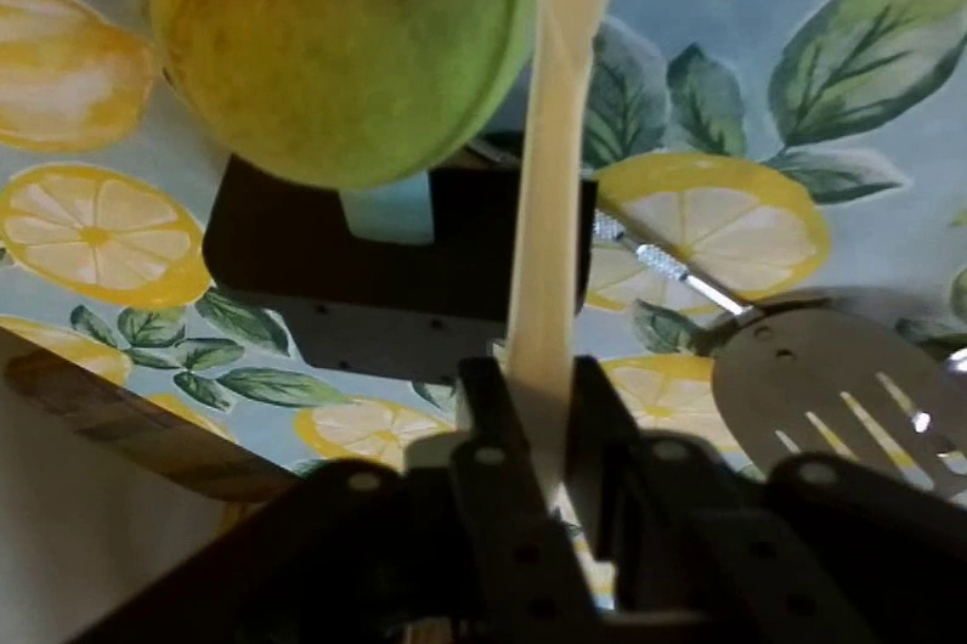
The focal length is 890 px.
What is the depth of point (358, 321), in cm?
22.9
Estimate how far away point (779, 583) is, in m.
0.092
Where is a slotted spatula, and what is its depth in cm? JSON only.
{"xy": [857, 396], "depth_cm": 27.8}
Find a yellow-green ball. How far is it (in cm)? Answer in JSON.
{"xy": [345, 18], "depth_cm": 13.1}
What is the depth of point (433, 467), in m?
0.133
